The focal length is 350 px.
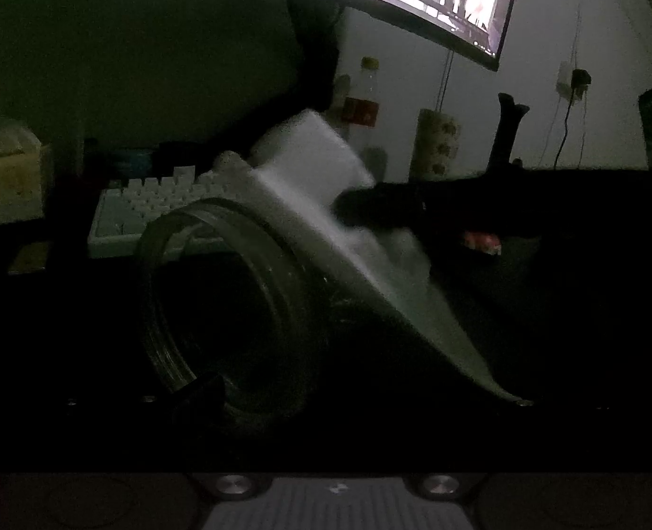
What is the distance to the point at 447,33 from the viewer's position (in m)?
0.36

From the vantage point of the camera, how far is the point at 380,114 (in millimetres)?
651

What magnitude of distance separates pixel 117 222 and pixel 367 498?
13.37 inches

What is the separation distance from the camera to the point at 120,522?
0.04 m

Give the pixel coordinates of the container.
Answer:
[228, 310]

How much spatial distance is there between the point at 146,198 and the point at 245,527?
376 millimetres

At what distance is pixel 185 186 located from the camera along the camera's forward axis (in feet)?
1.25

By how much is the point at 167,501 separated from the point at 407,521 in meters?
0.04

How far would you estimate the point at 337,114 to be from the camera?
585mm

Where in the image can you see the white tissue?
[341, 235]

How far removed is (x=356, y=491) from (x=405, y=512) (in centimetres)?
1.1

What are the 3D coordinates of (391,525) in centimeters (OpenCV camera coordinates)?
(1.1, 4.3, 4.6)

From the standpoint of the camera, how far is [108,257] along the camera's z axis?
276 millimetres

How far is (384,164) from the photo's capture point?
27.85 inches

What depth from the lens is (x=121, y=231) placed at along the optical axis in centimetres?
29.0

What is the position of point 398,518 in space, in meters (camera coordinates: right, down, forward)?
(0.012, 0.043, 0.048)
